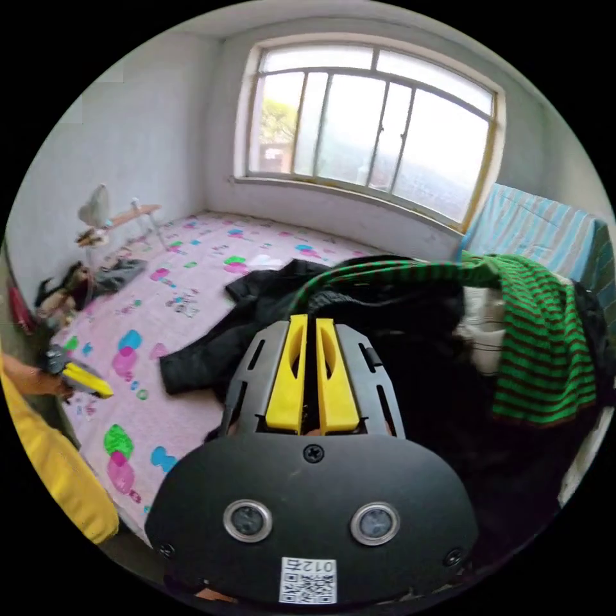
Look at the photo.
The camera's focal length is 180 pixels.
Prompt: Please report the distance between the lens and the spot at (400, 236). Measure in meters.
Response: Approximately 1.75 m

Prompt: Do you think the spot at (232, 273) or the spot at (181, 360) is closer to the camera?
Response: The spot at (181, 360)

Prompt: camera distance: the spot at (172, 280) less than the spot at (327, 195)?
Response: Yes

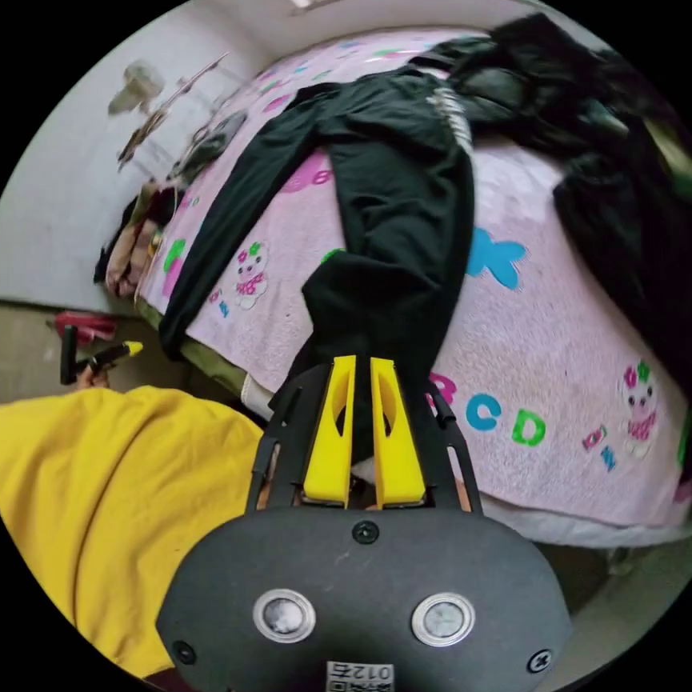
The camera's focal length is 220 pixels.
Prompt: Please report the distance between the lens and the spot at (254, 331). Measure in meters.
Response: Approximately 0.45 m

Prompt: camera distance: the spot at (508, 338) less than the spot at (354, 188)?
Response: Yes

